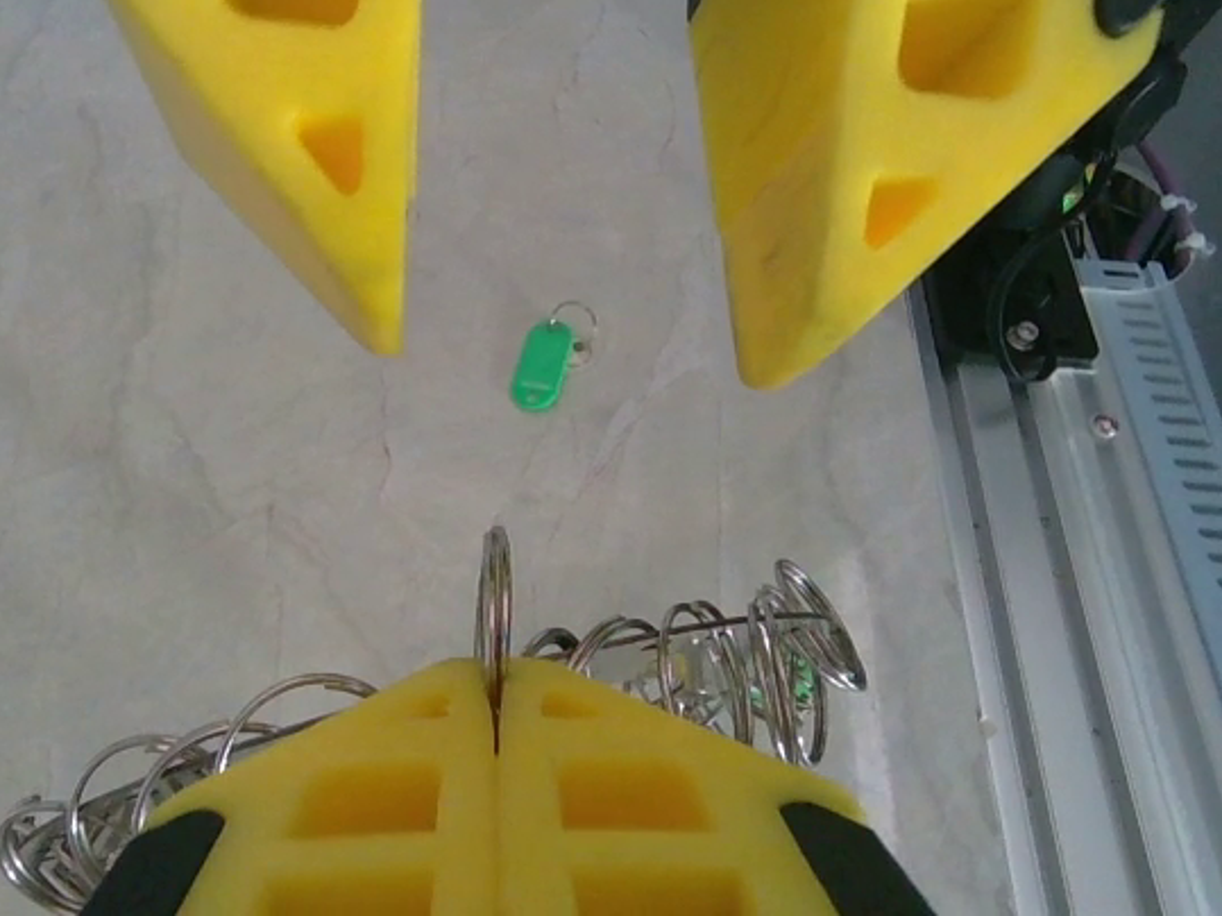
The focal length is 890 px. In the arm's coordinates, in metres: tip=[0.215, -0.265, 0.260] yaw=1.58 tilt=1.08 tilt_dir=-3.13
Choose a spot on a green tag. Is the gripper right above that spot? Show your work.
Green tag: at (540, 372)
Going straight down, the gripper lands at: (514, 914)
Offset right in the picture ≈ 0.017 m
Offset up in the picture ≈ 0.211 m
Picture right, in the arm's axes = (cos(yaw), sin(yaw)) = (cos(1.58), sin(1.58)) = (-0.009, 1.000)
Picture up, in the arm's axes = (-sin(yaw), cos(yaw)) = (-1.000, -0.009)
Move = offset right * picture right + offset up * picture up = 0.017 * (-0.009, 1.000) + 0.211 * (-1.000, -0.009) = (-0.211, 0.015) m
New position = tip + move = (0.215, -0.265) + (-0.211, 0.015) = (0.004, -0.250) m
Distance to move = sqrt((-0.211)^2 + 0.015^2) = 0.212 m
Lined up (within 0.02 m)? 0.212 >= 0.02, so no
